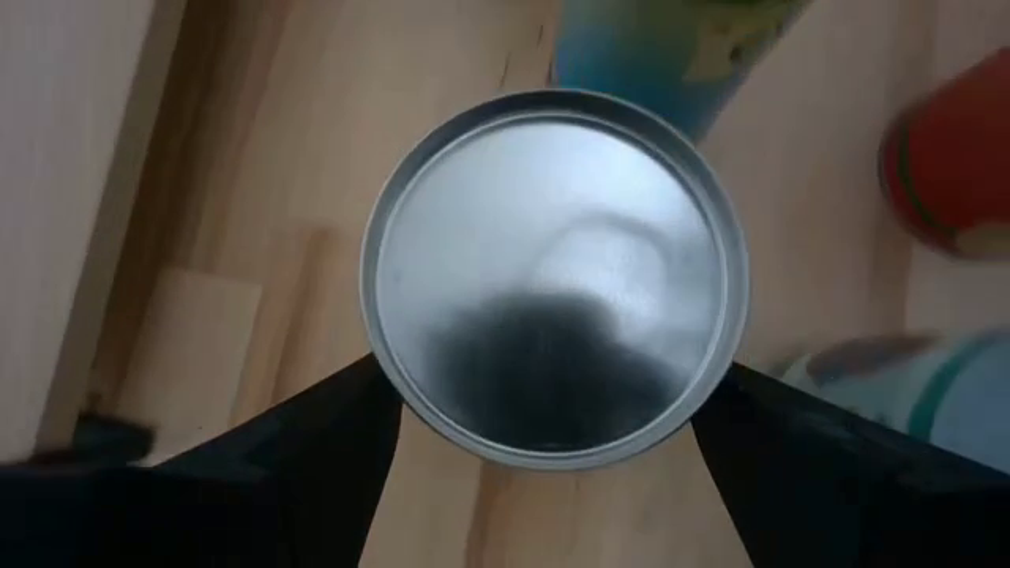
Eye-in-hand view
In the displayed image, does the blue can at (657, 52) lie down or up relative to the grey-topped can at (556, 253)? up
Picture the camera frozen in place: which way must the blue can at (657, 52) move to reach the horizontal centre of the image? left
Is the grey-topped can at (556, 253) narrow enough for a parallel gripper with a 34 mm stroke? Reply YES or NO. NO
